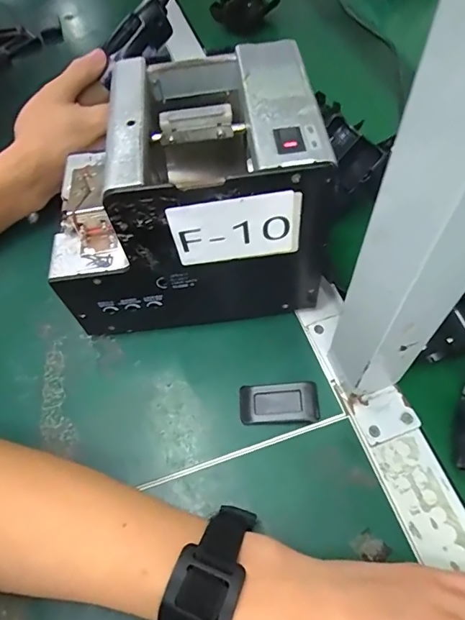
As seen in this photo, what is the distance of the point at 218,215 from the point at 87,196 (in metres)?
0.099

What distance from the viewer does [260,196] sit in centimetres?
23.1

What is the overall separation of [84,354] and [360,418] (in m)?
0.213

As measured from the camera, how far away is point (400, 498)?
272 mm

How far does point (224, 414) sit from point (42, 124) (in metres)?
0.295

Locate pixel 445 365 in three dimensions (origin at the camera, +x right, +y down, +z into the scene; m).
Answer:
(0.153, 0.040, 0.308)

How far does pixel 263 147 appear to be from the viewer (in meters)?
0.230

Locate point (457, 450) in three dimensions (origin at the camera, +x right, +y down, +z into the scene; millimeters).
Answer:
(148, 93, 282)

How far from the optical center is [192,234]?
0.821 feet

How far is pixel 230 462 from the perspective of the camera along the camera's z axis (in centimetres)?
29.1

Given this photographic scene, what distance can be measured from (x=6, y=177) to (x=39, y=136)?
46mm

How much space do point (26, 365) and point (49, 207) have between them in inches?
5.99

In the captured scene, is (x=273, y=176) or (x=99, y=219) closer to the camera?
(x=273, y=176)

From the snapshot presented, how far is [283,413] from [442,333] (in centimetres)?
13.5

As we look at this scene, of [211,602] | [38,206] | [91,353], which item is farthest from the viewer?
[38,206]

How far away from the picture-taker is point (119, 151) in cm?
23.4

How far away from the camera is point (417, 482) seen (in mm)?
276

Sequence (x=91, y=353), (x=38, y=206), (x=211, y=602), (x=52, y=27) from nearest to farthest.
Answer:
1. (x=211, y=602)
2. (x=91, y=353)
3. (x=38, y=206)
4. (x=52, y=27)

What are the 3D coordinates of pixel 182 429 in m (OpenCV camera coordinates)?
(-0.035, 0.084, 0.301)

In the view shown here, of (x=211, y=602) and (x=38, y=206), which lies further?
(x=38, y=206)

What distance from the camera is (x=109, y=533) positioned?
0.743ft

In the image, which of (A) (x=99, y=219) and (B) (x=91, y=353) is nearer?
(A) (x=99, y=219)

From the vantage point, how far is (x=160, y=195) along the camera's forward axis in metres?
0.225
